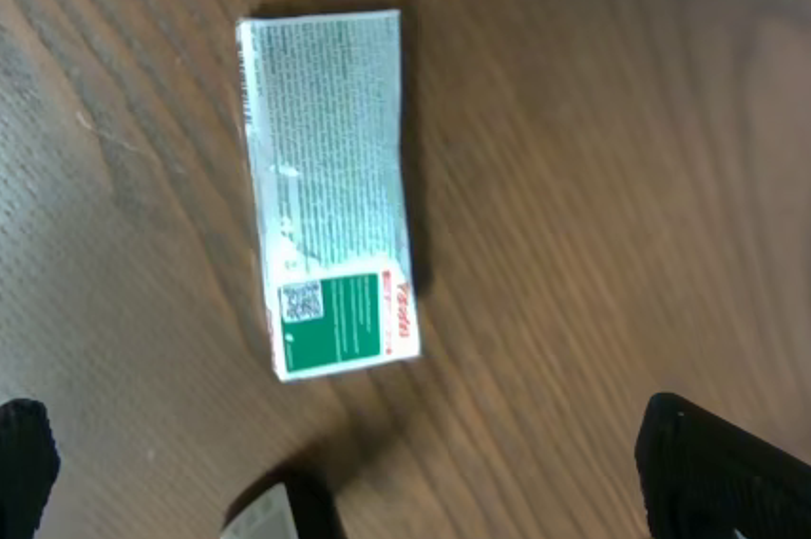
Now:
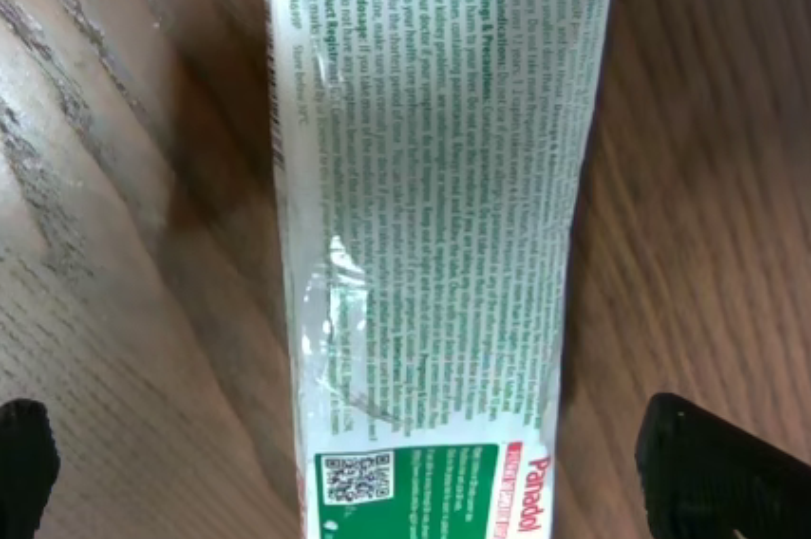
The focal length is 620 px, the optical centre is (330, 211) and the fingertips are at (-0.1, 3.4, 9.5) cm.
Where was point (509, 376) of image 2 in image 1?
[376, 227]
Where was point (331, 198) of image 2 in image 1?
[276, 132]
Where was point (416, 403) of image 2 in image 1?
[329, 247]
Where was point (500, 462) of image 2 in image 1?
[380, 285]
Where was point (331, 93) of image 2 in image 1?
[273, 80]
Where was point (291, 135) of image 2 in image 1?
[255, 103]
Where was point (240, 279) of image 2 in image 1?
[226, 205]
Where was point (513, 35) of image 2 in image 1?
[354, 49]
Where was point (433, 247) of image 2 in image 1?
[328, 154]
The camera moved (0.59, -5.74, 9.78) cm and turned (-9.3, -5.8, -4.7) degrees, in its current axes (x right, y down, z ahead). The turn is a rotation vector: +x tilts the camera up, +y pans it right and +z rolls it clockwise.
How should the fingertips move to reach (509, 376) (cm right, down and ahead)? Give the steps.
In image 1: (376, 227)
Lens distortion: small
Without the rotation = (376, 227) rotated by (9.3, 5.8, 4.7) degrees = (443, 132)
Shift in y = 132 - 376 = -244 px
Pixels from centre = 132 - 211 = -79 px
Depth = (focal length · move down - pixels from centre · move ahead) / shift = (620 · (-5.74) - (-79) · 9.78) / (-244) = (-3558.8 - (-772.62)) / (-244) = -2786.18 / (-244) = 11.4 cm
Right of the camera = (x - centre x) · depth / focal length = (509 - 330) · 11.4 / 620 = 3.3 cm
Down from the camera = (y - centre y) · depth / focal length = (376 - 211) · 11.4 / 620 = 3.0 cm
From the fingertips = (right, down, depth) - fingertips = (3.3, 3.0, 11.4) - (-0.1, 3.4, 9.5) = (3.4, -0.4, 1.9) cm
Is that point where the fingertips would close? no
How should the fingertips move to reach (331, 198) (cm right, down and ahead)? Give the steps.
In image 1: (276, 132)
Lens distortion: small
Without the rotation = (276, 132) rotated by (9.3, 5.8, 4.7) degrees = (349, 25)
Shift in y = 25 - 198 = -173 px
Pixels from centre = 25 - 211 = -186 px
Depth = (focal length · move down - pixels from centre · move ahead) / shift = (620 · (-5.74) - (-186) · 9.78) / (-173) = (-3558.8 - (-1819.08)) / (-173) = -1739.72 / (-173) = 10.1 cm
Right of the camera = (x - centre x) · depth / focal length = (331 - 330) · 10.1 / 620 = 0.0 cm
Down from the camera = (y - centre y) · depth / focal length = (198 - 211) · 10.1 / 620 = -0.2 cm
From the fingertips = (right, down, depth) - fingertips = (0.0, -0.2, 10.1) - (-0.1, 3.4, 9.5) = (0.1, -3.6, 0.6) cm
Is that point where the fingertips would close? no
